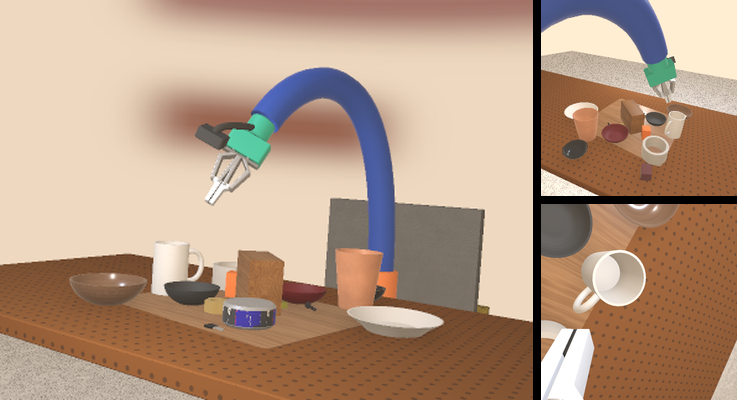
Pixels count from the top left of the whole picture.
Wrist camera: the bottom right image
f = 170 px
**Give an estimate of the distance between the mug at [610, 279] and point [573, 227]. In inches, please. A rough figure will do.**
around 4 inches

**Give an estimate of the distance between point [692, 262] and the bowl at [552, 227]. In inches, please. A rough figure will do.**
around 11 inches

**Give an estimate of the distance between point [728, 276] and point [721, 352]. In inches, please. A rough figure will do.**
around 9 inches

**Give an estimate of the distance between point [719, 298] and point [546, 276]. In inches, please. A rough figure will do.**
around 16 inches

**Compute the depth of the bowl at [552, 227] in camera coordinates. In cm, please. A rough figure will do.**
around 24 centimetres

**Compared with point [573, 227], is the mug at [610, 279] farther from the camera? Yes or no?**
yes

